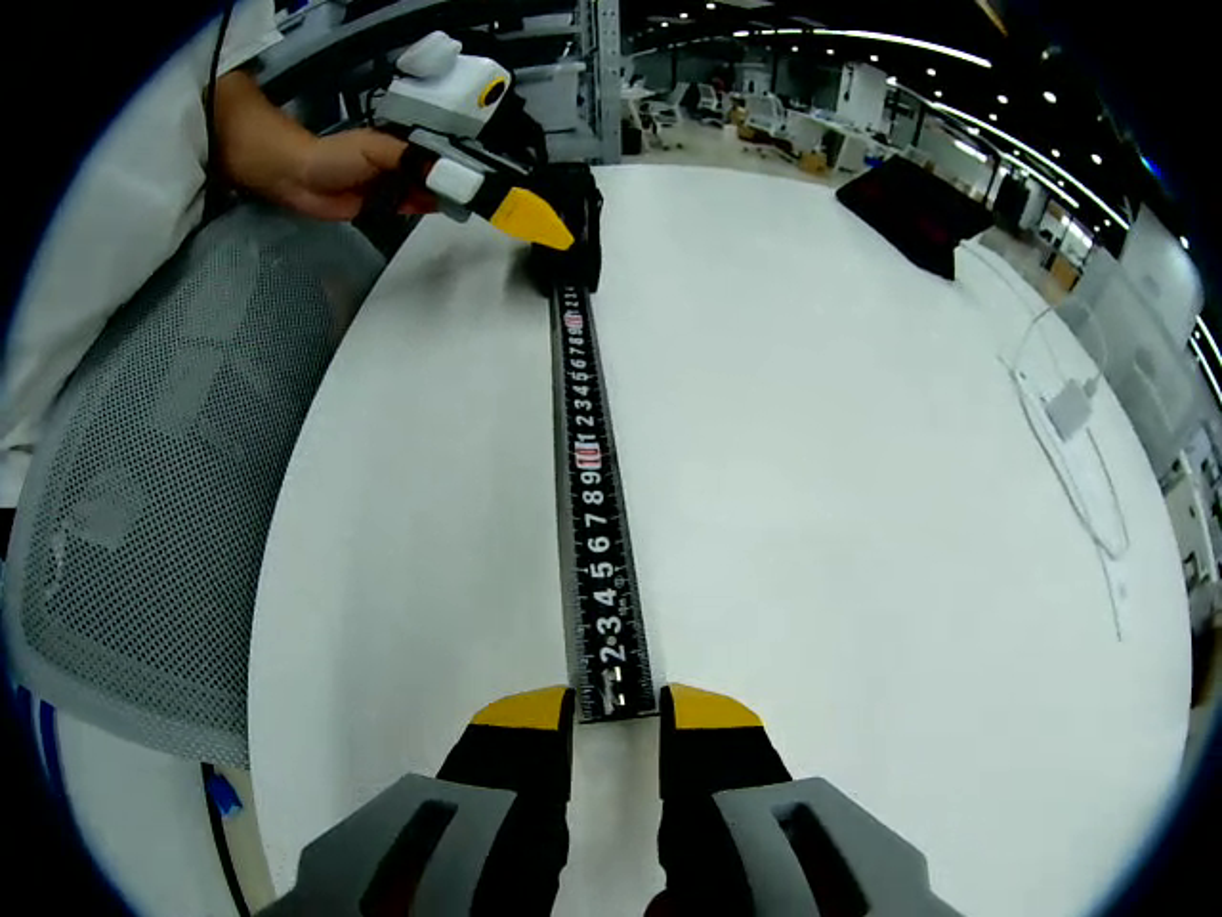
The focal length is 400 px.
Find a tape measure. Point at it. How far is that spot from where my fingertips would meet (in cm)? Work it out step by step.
Where the fingertips would meet: at (628, 670), depth: about 12.5 cm
Tape measure: at (608, 654), depth: about 12.3 cm
Ahead = object depth - fingertip depth = 12.3 - 12.5 = -0.2 cm
Right of the fingertips: about -0.7 cm
Down from the fingertips: about -0.7 cm
Straight-line distance = sqrt(ahead^2 + right^2 + down^2) = sqrt((-0.2)^2 + (-0.7)^2 + (-0.7)^2) = 1.0 cm
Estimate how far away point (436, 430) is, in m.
0.186
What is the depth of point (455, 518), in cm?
16.2
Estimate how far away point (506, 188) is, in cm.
18.6
